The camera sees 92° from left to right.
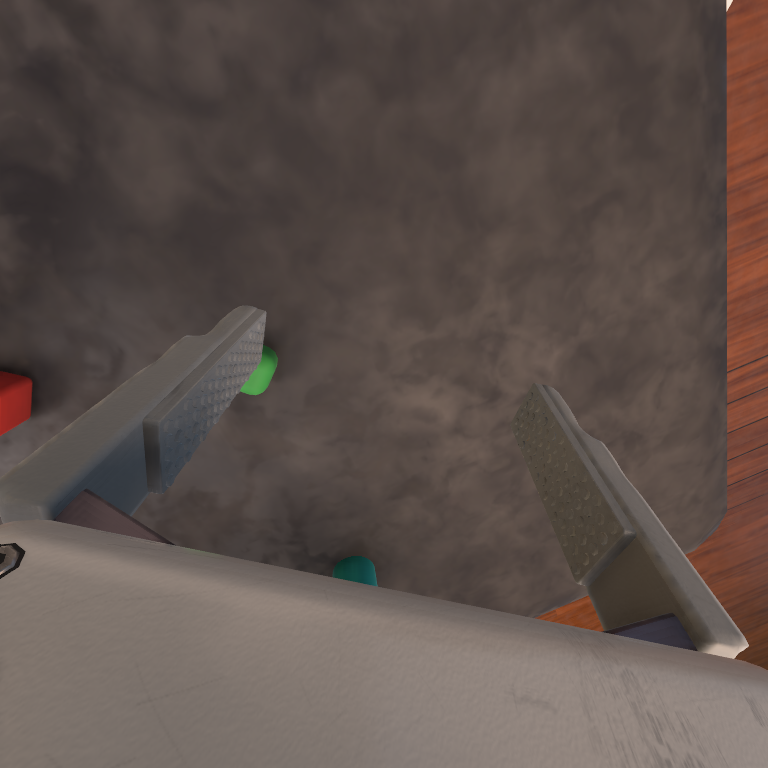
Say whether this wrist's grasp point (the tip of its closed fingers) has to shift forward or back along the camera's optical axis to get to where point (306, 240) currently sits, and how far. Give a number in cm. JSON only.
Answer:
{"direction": "forward", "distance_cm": 10.9}

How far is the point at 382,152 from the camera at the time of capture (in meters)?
0.243

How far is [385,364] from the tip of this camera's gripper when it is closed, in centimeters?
15.0

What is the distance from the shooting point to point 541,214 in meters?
0.272

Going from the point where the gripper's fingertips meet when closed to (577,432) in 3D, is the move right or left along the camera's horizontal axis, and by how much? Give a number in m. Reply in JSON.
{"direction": "right", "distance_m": 0.057}

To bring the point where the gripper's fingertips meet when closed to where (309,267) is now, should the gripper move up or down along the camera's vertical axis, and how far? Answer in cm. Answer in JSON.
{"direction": "up", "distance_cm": 7.7}

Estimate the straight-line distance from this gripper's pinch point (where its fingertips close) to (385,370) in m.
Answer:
0.152

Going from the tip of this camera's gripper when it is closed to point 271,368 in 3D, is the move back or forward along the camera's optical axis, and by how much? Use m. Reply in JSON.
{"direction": "forward", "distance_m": 0.108}

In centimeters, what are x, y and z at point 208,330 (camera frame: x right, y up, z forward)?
(-12.6, 3.8, 26.6)

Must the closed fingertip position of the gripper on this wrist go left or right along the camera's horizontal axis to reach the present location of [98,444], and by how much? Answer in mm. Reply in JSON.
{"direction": "left", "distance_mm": 56}

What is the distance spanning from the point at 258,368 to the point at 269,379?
13 millimetres

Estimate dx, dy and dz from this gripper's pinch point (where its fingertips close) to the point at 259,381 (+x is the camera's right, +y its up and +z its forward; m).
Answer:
(-0.090, -0.003, 0.106)

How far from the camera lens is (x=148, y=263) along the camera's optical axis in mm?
245

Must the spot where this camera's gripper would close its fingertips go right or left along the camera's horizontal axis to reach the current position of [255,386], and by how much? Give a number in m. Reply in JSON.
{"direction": "left", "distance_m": 0.093}

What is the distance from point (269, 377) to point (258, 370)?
0.034ft

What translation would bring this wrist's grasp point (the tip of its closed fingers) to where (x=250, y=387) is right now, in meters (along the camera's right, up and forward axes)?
(-0.096, -0.007, 0.106)

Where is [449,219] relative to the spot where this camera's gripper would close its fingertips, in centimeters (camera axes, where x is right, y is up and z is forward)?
(4.2, 11.2, 11.8)

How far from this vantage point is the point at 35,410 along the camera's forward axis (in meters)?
0.268

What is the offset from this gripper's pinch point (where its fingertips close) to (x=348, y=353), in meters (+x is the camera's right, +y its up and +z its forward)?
(-0.033, 0.019, 0.142)

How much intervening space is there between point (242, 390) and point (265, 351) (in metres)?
0.031
